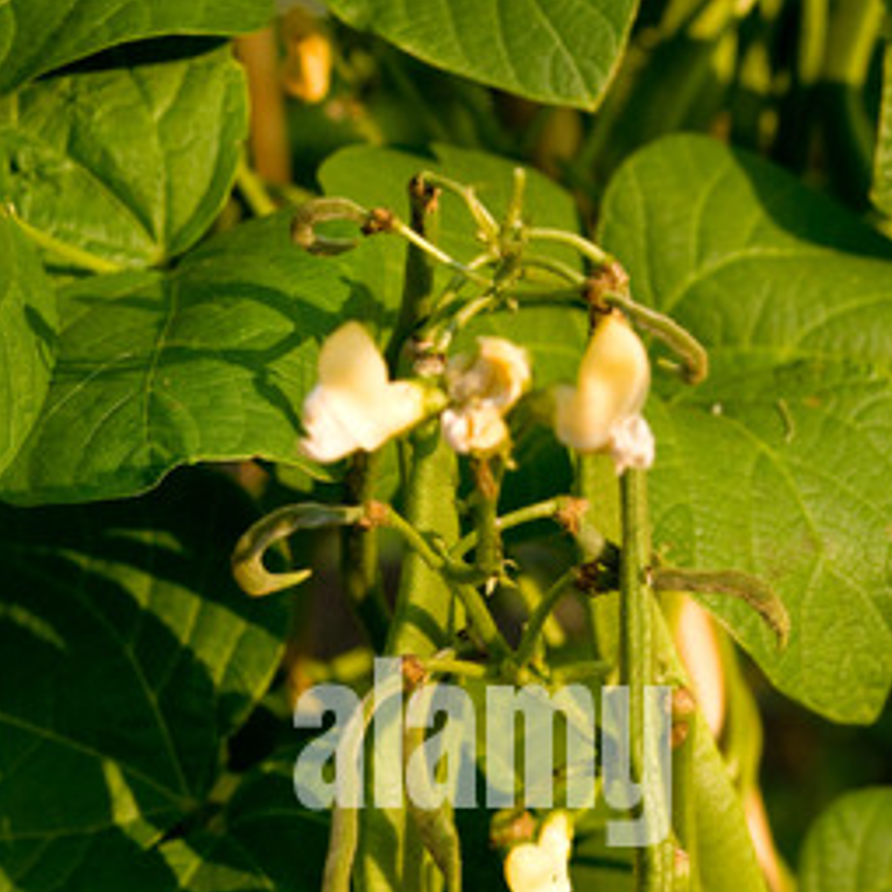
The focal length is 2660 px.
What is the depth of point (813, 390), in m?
0.611
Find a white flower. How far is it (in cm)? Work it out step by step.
Location: (610, 397)
Edge pixels: (613, 316), (617, 470)
Apparent span = √((617 − 613)² + (470 − 316)²) = 154 px
Physical span ≈ 2.6 cm
Depth = focal length × physical span ÷ apparent span = 2660 × 2.6 ÷ 154 = 44.9 cm
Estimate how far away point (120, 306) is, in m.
0.565
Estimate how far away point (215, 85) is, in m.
0.598
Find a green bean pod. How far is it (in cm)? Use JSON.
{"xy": [645, 876], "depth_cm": 50.1}
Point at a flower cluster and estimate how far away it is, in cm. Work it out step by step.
Location: (480, 397)
Edge pixels: (306, 400), (645, 397)
Apparent span = √((645 − 306)² + (400 − 397)²) = 339 px
Physical span ≈ 5.8 cm
Depth = focal length × physical span ÷ apparent span = 2660 × 5.8 ÷ 339 = 45.5 cm
